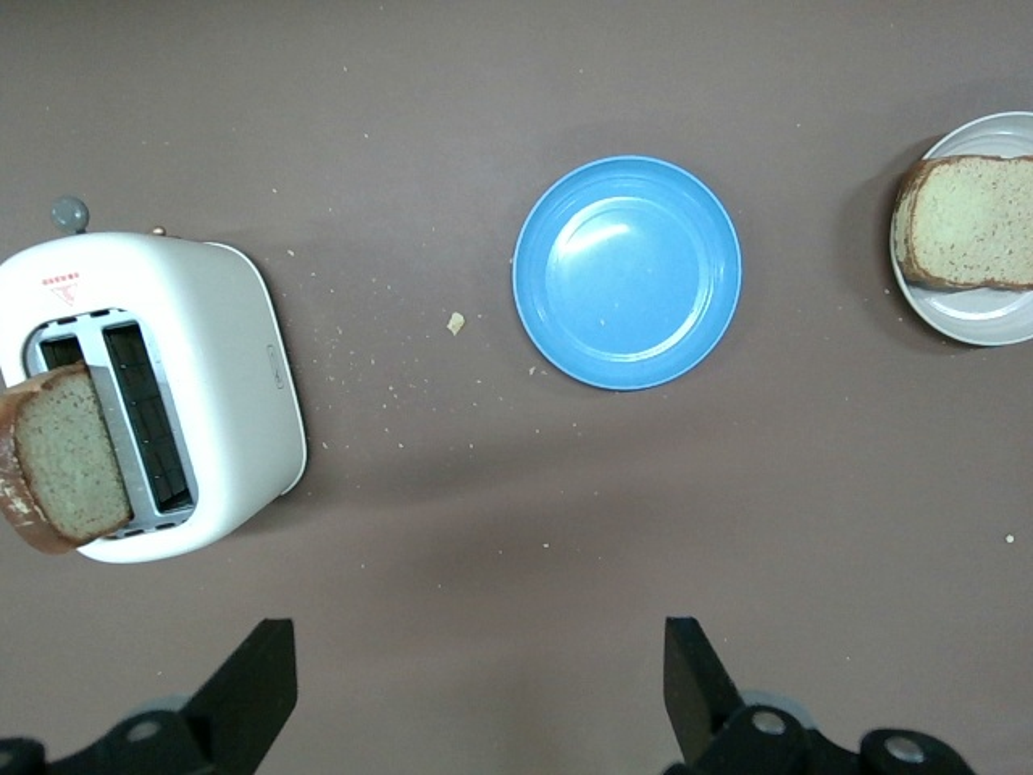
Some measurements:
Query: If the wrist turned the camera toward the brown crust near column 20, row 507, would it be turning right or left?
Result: Left
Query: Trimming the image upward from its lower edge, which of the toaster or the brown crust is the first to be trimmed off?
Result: The brown crust
